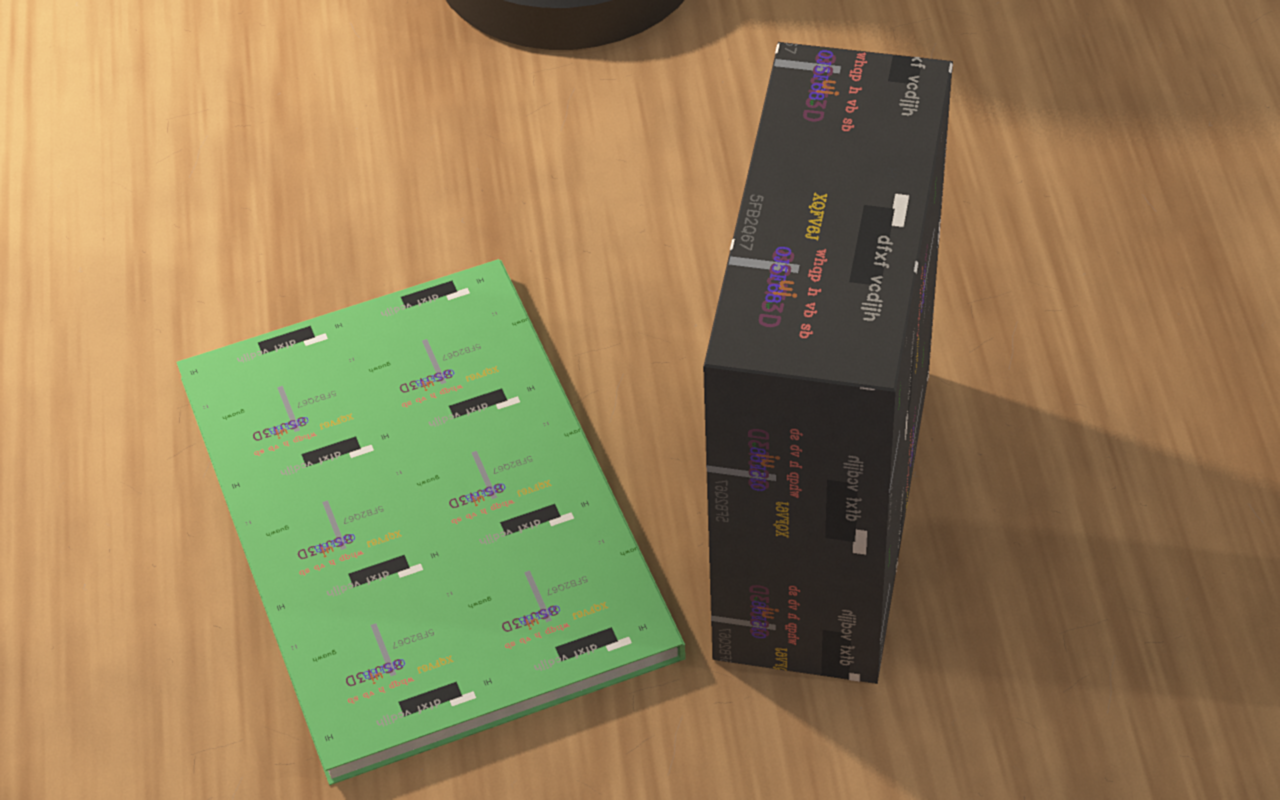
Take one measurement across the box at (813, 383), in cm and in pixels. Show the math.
Actual span ≈ 24.0 cm
Edges: (772, 668), (862, 51)
Apparent span = √((862 − 772)² + (668 − 51)²) = 624 px
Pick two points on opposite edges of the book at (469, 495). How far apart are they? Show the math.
Actual span ≈ 14.6 cm
Edges: (253, 575), (592, 451)
Apparent span = √((592 − 253)² + (575 − 451)²) = 361 px
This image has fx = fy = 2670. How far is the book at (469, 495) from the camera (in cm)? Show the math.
Depth = focal length × actual span / apparent span = 2670 × 14.6 / 361 = 108.0 cm
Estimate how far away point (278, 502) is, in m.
1.084
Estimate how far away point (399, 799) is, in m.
1.012
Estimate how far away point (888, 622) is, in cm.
105.2
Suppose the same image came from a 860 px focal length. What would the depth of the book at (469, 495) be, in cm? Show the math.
Depth = focal length × actual span / apparent span = 860 × 14.6 / 361 = 34.8 cm
